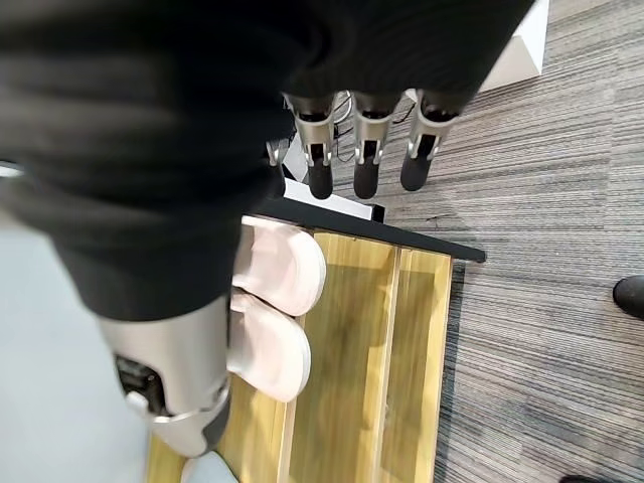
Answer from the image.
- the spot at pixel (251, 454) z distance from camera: 37.7cm
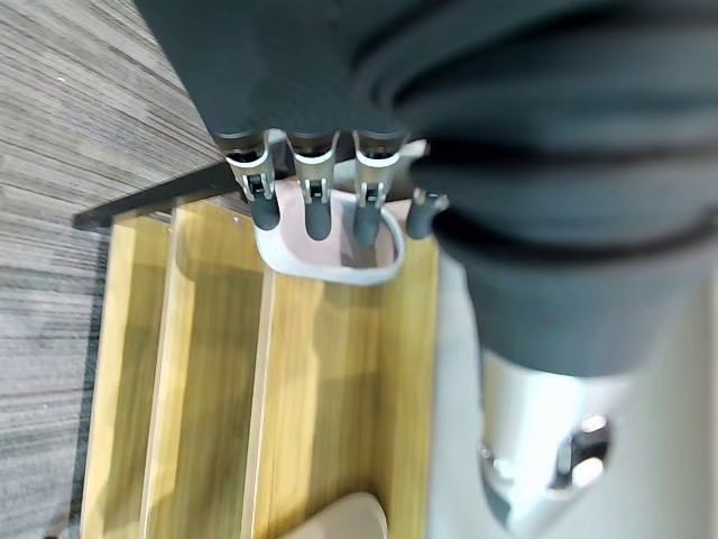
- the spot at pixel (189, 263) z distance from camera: 40.5cm
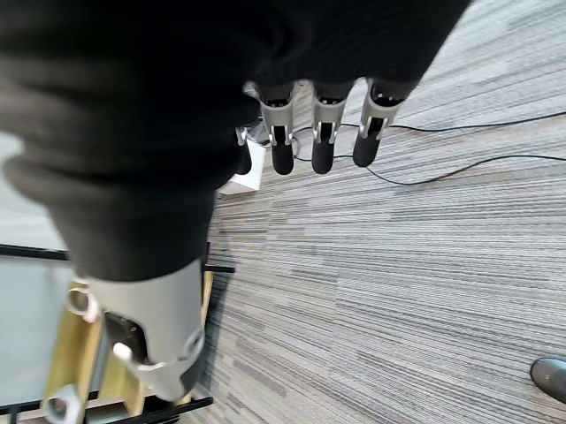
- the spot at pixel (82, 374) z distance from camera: 83.0cm
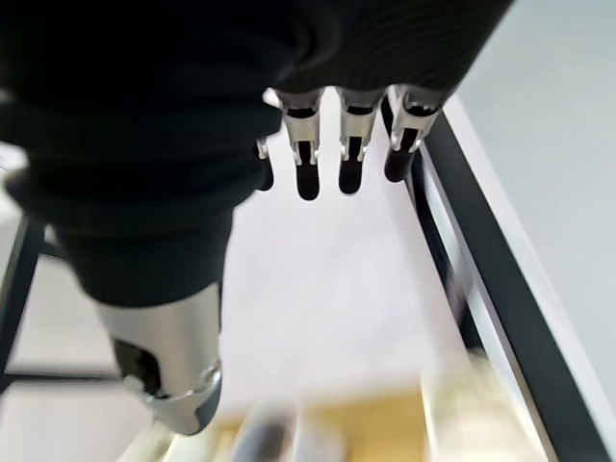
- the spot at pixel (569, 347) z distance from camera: 16.7cm
